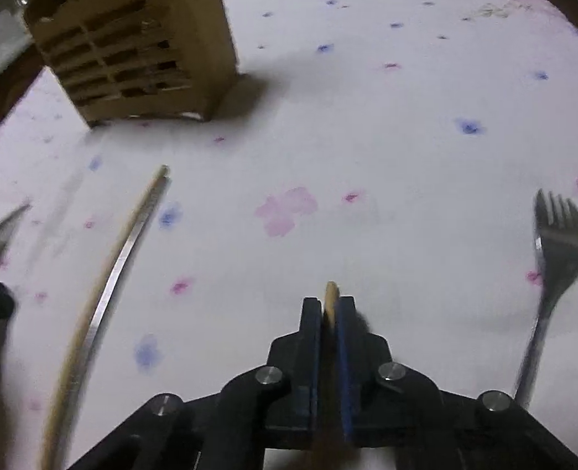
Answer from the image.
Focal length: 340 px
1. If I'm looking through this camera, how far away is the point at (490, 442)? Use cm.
Around 5.3 centimeters.
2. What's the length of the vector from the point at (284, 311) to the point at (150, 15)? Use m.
Around 0.181 meters.
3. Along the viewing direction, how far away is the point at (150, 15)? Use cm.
Around 16.0 centimeters.
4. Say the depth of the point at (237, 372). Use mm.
Around 125 millimeters.
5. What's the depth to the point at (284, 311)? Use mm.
Around 135 millimeters.
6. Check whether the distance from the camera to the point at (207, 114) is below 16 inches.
Yes.
